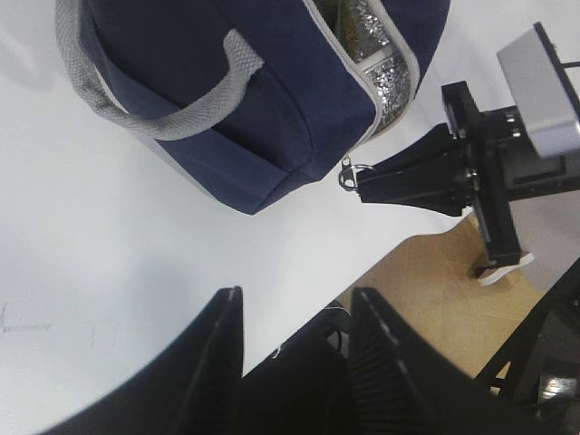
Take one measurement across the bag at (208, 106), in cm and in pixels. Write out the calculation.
Physical size ≈ 18.8 cm
Endpoints: (91, 106), (407, 106)
Size in the image = 407 − 91 = 316 px
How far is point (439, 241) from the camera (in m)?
1.382
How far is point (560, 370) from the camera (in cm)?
53.1
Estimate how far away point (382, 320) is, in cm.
9.7
